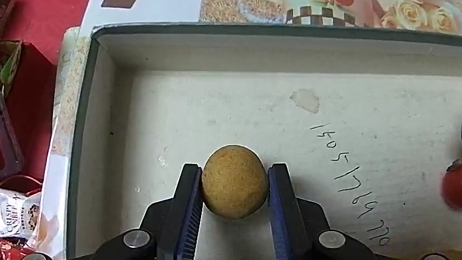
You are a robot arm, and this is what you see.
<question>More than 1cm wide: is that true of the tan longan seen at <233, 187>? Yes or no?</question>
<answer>yes</answer>
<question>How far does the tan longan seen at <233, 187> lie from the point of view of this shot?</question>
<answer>Estimated at 10.6cm.</answer>
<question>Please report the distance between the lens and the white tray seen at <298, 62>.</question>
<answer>Around 15.1cm.</answer>
